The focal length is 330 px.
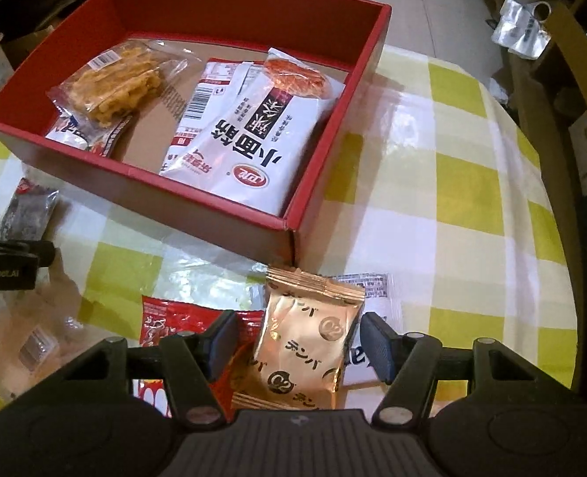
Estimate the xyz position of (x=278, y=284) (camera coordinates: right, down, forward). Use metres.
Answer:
(-0.008, 0.022, 0.159)

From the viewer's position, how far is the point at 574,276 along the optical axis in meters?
0.322

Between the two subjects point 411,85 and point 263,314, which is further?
point 411,85

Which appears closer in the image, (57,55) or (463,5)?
(57,55)

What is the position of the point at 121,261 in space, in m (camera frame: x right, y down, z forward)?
(-0.111, 0.015, 0.191)

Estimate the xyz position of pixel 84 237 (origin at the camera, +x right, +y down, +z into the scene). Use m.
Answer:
(-0.147, -0.001, 0.197)

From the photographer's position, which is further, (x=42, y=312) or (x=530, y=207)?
(x=530, y=207)

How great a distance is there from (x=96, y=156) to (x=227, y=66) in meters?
0.138

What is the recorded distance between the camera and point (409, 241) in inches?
7.53

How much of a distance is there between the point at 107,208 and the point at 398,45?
27.82 inches

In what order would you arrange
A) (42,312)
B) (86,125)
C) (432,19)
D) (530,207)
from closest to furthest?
(42,312) → (86,125) → (530,207) → (432,19)

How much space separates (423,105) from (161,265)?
22.5cm

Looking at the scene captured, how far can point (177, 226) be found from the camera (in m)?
0.186

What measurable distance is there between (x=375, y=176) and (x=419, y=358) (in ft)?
0.494

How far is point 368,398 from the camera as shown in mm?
161

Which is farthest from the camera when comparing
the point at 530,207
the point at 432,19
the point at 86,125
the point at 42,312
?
the point at 432,19

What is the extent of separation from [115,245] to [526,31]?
774 millimetres

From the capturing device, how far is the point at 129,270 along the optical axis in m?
0.189

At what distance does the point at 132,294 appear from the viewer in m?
0.184

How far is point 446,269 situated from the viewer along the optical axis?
0.185 meters

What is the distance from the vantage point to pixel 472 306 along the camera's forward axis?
17.6cm

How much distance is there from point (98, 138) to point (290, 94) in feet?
0.482

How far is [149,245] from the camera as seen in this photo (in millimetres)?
194
